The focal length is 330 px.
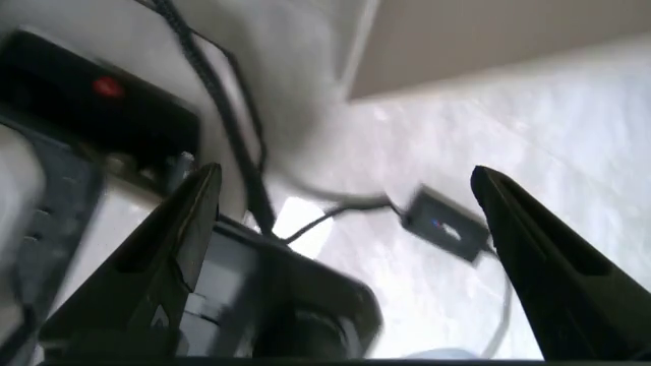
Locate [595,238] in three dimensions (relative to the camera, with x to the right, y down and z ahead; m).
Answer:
(0.713, 0.150, 0.873)

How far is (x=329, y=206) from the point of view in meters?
0.78

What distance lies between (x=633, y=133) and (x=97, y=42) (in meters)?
1.15

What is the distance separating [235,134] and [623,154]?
0.95 m

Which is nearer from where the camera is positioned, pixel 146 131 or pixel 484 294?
pixel 146 131

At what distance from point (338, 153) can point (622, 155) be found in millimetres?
721

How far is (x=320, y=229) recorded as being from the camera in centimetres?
79.1

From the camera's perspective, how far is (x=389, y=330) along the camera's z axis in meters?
0.88

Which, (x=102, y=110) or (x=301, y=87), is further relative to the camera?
(x=301, y=87)

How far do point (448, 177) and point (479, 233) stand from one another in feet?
0.50

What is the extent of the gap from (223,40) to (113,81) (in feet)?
0.96

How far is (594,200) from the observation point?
849 millimetres

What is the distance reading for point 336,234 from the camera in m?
0.80

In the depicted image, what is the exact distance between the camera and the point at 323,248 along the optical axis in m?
0.80

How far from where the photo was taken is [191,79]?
465mm

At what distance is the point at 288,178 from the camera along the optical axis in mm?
763

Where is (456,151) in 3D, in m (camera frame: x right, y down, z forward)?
(0.307, -0.070, 0.780)

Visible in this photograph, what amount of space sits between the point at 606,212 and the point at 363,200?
2.117 ft

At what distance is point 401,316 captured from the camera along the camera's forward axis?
0.86m

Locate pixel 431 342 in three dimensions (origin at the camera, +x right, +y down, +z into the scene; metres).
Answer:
(0.287, 0.430, 0.889)

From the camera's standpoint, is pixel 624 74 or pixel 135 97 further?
pixel 624 74
